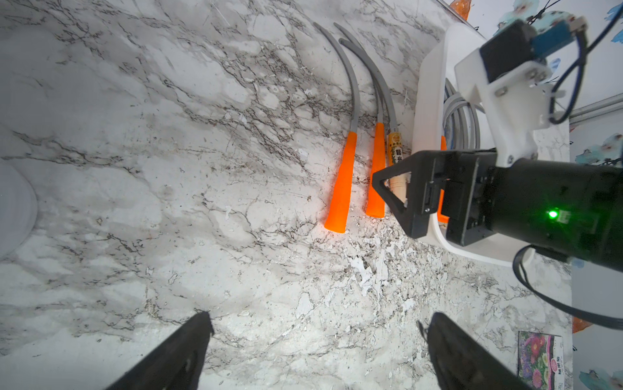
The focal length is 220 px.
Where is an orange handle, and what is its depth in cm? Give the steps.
Position in the image: (340, 201)
Endpoints: (334, 231), (351, 131)
Size in the image = sqrt((351 - 334)^2 + (231 - 131)^2) = 101 px
True size ≈ 14.3 cm
Distance from the camera = focal length * true size / size in the image = 220 * 14.3 / 101 = 31.1 cm
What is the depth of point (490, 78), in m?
0.161
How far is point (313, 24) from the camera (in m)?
0.338
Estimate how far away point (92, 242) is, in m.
0.215
